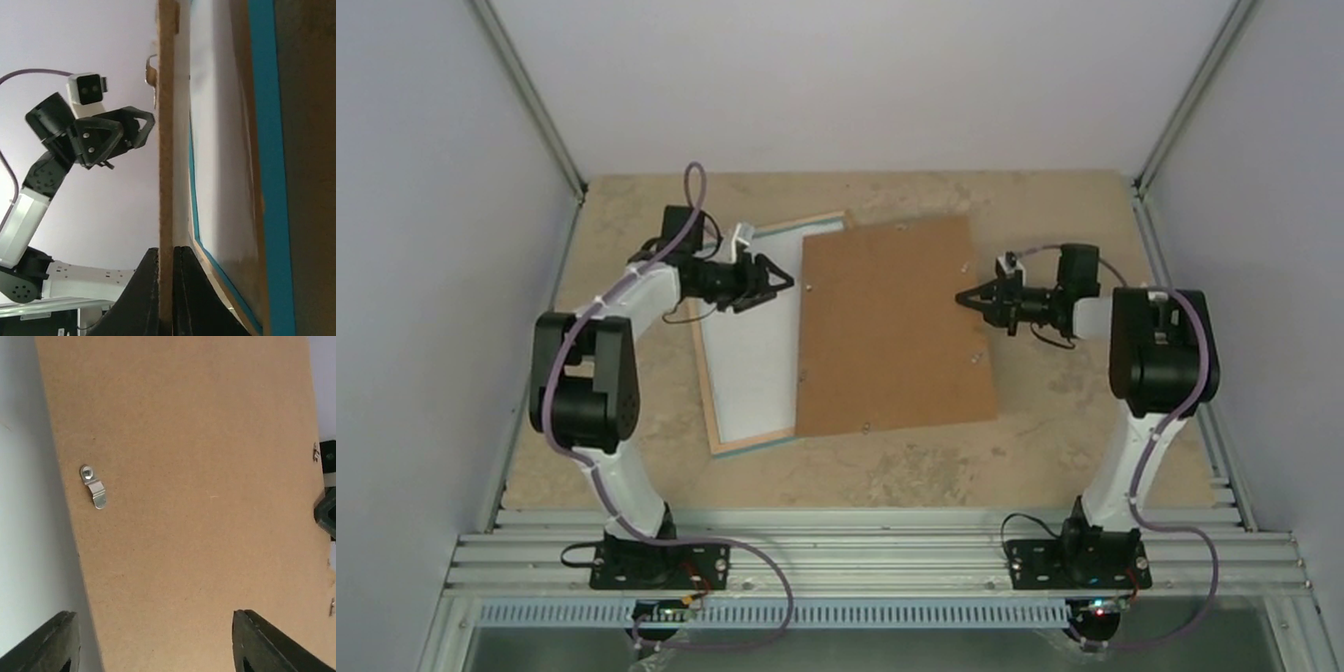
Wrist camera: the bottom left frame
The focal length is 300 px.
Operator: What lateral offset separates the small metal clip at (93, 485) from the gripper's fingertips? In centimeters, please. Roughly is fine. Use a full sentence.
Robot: To line the gripper up with the small metal clip at (93, 485), it needs to move 3 cm to the left.
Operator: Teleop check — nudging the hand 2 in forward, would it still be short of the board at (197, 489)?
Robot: Yes.
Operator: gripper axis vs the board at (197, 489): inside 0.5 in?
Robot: No.
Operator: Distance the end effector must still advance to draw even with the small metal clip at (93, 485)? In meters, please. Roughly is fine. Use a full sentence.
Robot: Moving straight along its axis, the tool tip reaches the level of the small metal clip at (93, 485) after 0.06 m.
